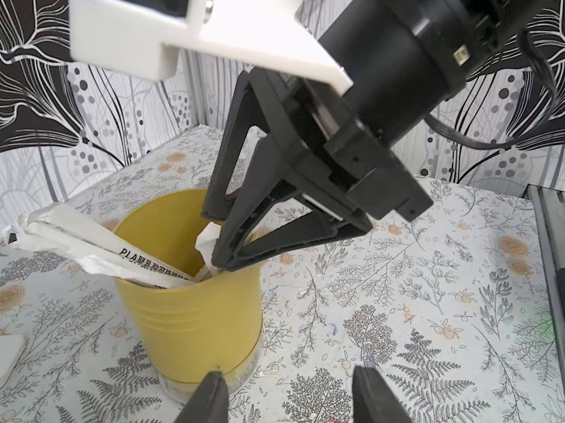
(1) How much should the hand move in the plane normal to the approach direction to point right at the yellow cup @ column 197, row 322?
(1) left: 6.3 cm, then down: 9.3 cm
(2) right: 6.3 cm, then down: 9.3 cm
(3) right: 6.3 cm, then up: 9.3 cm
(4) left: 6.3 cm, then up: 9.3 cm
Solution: 1
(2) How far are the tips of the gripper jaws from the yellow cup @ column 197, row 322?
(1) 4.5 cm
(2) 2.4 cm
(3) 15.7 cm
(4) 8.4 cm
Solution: 3
